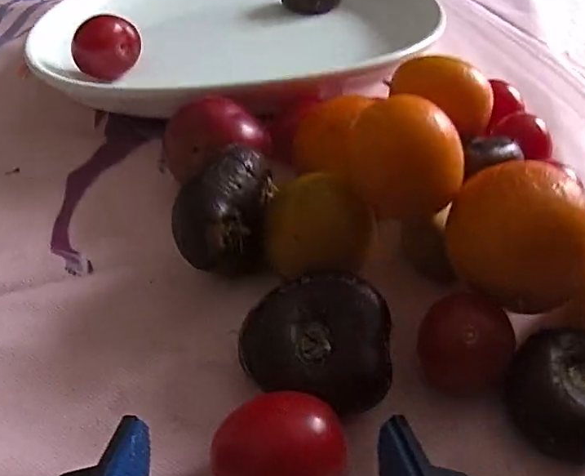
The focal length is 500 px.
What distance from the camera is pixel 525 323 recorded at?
155 mm

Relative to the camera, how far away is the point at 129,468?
0.307 feet

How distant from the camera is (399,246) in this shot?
181 millimetres

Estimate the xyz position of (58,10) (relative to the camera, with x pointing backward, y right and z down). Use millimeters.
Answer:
(-296, -157, -163)

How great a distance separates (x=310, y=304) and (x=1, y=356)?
0.107 meters

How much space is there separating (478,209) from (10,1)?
0.554m

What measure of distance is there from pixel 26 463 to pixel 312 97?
17.9 cm

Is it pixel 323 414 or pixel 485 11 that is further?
pixel 485 11

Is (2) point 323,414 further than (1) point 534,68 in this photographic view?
No

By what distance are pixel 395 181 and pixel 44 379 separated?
0.405 ft

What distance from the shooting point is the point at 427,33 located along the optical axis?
0.849 ft

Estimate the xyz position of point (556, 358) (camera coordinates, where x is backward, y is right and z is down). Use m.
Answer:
(-0.124, 0.075, 0.031)

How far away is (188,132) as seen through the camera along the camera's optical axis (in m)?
0.182

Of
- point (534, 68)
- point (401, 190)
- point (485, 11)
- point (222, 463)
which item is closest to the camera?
point (222, 463)

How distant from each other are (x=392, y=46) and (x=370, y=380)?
0.225 metres

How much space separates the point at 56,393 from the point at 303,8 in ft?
0.955

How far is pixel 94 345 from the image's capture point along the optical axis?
15.3 centimetres

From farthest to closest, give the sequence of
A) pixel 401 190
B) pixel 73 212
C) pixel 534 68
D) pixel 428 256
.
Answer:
pixel 534 68 > pixel 73 212 > pixel 428 256 > pixel 401 190

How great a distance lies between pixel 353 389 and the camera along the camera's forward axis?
126 mm

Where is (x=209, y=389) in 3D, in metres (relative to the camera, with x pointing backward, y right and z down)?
(-0.142, -0.024, 0.044)

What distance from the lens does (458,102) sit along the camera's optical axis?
0.578 feet

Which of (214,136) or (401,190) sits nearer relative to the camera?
(401,190)

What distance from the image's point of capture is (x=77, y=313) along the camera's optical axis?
16.2 centimetres
